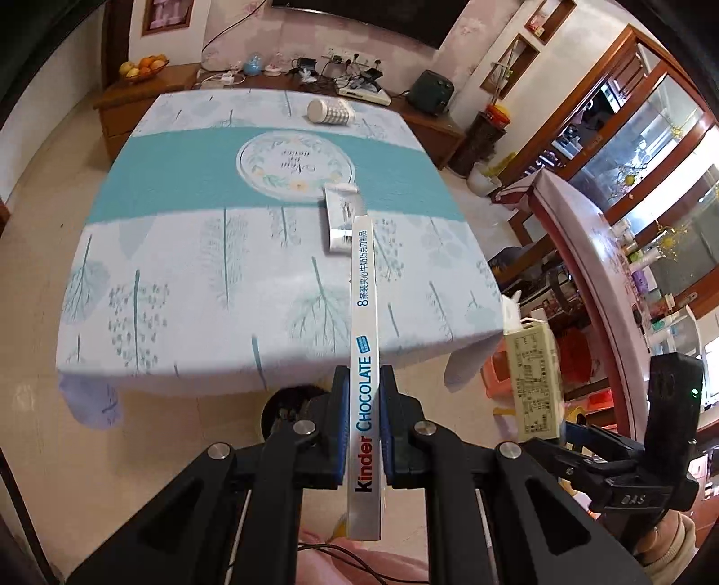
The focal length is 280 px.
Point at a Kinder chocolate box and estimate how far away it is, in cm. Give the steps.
Location: (364, 360)
Edge pixels: (349, 378), (379, 378)
Span in the image = 379 - 349 = 30 px
Physical span ≈ 1.3 cm
Depth = focal length × physical span / span in the image = 280 × 1.3 / 30 = 12.1 cm
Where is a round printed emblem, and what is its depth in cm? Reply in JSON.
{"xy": [295, 167], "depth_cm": 40.4}
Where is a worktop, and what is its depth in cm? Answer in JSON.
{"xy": [189, 270], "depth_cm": 27.5}
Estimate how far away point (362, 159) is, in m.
0.477
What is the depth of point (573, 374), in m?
1.085
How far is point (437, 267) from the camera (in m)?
0.411
